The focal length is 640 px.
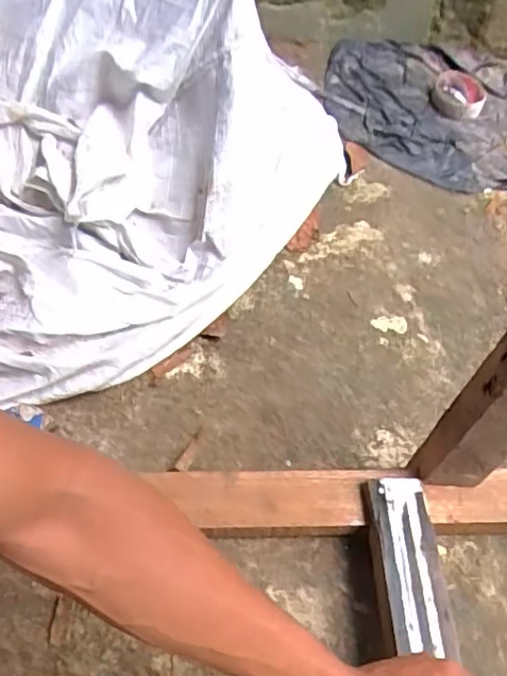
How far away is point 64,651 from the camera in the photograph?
560mm

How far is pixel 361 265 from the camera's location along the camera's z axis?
0.87 metres

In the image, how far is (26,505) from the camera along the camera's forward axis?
31.3 centimetres

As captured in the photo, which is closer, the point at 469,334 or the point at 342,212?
the point at 469,334

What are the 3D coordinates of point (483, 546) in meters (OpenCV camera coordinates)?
(0.238, 0.218, 0.669)

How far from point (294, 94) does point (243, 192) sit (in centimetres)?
33.4

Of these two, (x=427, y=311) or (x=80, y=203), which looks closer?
(x=80, y=203)

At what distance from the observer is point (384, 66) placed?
1.16m

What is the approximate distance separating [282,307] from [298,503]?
0.886 ft

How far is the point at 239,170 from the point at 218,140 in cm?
4.7

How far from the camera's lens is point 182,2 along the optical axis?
0.77 metres

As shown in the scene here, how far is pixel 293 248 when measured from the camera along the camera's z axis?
0.87m

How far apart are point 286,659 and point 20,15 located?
82.0 centimetres

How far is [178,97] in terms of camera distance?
2.655 feet

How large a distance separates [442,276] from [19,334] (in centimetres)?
54.7

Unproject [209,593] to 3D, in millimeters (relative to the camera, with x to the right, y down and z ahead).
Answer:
(-26, 153, 373)

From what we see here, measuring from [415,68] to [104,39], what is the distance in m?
0.59

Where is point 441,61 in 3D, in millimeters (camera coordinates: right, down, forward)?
(321, -474, 1162)

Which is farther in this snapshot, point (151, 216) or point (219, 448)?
point (151, 216)

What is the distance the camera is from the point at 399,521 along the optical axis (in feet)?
2.02

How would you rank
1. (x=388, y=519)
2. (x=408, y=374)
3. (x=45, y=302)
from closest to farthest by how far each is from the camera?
(x=388, y=519) → (x=45, y=302) → (x=408, y=374)

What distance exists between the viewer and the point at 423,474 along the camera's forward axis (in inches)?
25.39

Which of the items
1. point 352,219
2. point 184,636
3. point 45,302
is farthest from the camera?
point 352,219
